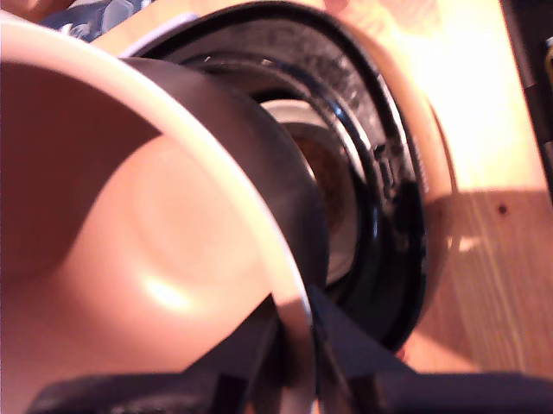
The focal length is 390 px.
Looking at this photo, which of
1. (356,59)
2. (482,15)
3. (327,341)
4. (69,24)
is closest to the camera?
(327,341)

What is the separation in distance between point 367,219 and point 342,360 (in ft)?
0.379

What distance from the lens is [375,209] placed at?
0.188m

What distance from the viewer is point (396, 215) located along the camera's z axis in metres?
0.184

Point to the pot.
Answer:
(130, 259)

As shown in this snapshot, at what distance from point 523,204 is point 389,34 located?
0.167 meters

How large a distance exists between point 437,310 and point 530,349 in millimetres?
71

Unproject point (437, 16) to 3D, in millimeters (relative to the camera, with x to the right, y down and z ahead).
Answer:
(119, -143, 296)

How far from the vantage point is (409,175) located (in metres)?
0.179

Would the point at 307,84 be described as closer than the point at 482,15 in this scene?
Yes

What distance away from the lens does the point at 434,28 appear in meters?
0.299

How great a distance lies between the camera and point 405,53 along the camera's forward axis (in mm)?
309

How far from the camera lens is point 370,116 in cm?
18.5

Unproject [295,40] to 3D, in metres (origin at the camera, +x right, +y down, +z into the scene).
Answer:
(0.008, -0.083, 0.196)

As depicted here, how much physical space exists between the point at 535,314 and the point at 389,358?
0.280m

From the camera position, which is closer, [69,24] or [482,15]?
[482,15]

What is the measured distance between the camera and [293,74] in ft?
0.649

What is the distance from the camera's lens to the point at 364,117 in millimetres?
186
